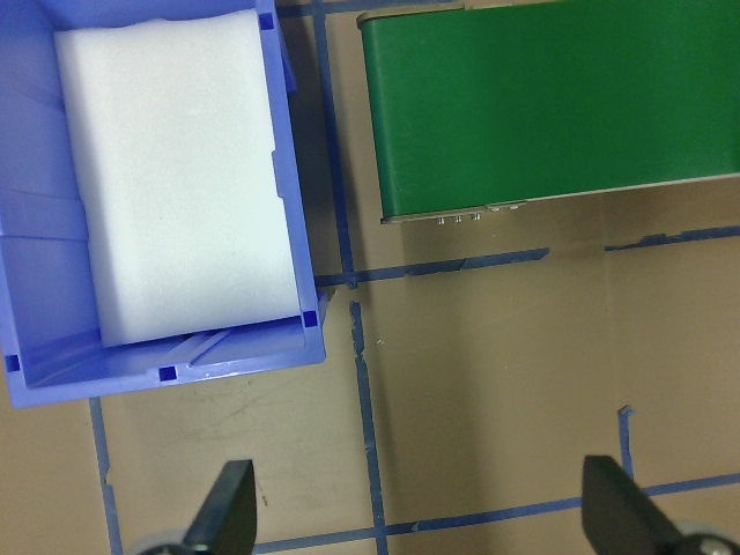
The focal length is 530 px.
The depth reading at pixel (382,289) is 19 inches.
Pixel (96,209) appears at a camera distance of 17 inches.
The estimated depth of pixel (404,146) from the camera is 16 inches.
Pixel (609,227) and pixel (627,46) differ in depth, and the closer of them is pixel (627,46).
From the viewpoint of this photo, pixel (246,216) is 17 inches away.
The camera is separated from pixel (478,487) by 19 inches.
